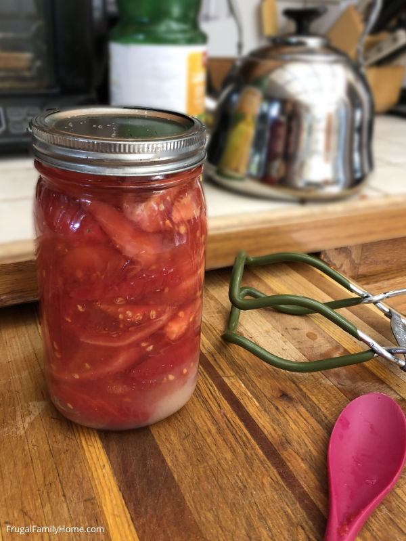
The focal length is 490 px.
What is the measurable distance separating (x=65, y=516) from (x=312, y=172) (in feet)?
1.92

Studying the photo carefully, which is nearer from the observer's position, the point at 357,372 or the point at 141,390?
the point at 141,390

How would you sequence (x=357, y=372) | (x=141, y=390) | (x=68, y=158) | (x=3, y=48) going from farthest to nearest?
(x=3, y=48), (x=357, y=372), (x=141, y=390), (x=68, y=158)

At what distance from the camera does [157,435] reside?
0.40 meters

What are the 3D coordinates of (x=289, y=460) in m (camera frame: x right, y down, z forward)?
(0.07, 0.15, 0.38)

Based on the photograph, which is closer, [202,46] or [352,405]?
[352,405]

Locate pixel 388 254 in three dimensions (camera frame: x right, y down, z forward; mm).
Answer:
(288, -25, 761)

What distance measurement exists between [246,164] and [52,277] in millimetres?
471

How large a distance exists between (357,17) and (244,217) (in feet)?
2.96

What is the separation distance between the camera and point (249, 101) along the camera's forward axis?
76 centimetres

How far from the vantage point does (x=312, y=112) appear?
729mm

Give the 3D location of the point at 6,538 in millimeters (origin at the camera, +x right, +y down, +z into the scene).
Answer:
(-125, 171, 312)

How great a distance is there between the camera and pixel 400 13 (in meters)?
1.37

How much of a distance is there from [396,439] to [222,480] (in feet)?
0.47

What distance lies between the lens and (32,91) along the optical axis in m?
0.83

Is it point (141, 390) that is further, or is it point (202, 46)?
point (202, 46)

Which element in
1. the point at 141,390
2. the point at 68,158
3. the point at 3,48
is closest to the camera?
the point at 68,158

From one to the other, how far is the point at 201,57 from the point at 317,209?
0.34 m

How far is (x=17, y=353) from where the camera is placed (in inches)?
19.2

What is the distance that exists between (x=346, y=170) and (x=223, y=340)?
40 cm

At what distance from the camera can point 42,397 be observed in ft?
1.42

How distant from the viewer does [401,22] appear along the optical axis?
1.37m

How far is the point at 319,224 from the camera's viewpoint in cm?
71
